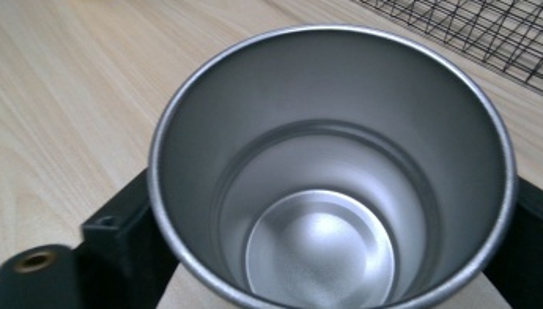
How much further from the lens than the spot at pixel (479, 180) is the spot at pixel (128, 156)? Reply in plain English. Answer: My estimate is 11.4 cm.
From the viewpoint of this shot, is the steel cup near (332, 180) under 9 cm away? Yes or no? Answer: no
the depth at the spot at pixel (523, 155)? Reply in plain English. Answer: Maybe 16.2 cm.
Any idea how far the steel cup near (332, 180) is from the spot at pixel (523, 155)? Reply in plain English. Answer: Approximately 11.3 cm.
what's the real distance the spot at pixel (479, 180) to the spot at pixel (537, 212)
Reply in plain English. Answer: 1.2 cm
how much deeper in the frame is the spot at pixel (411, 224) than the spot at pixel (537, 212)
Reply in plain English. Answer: Depth difference is 3.7 cm.
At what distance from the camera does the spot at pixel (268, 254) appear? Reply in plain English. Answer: About 11.5 cm.
